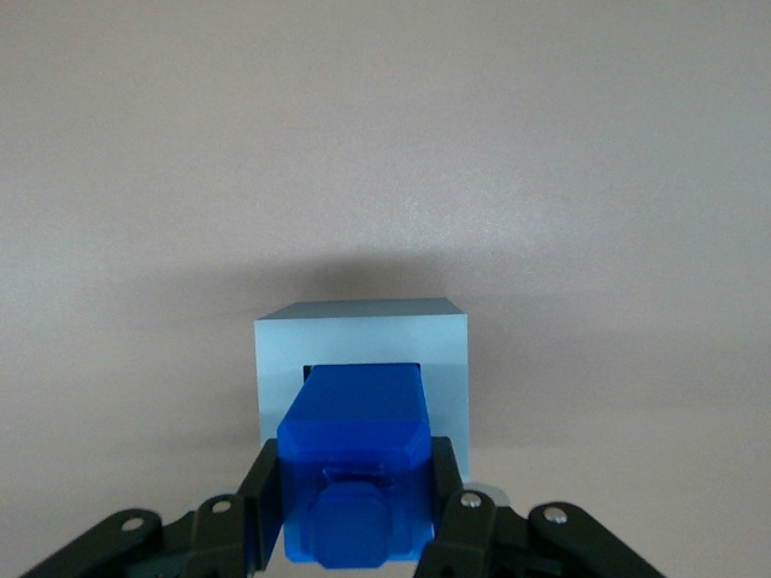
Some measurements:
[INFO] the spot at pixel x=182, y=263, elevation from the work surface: 0.0 cm
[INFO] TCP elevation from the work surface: 12.0 cm
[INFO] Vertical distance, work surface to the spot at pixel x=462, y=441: 7.9 cm
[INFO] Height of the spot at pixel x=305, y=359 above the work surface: 7.9 cm
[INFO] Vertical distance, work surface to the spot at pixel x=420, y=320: 7.9 cm
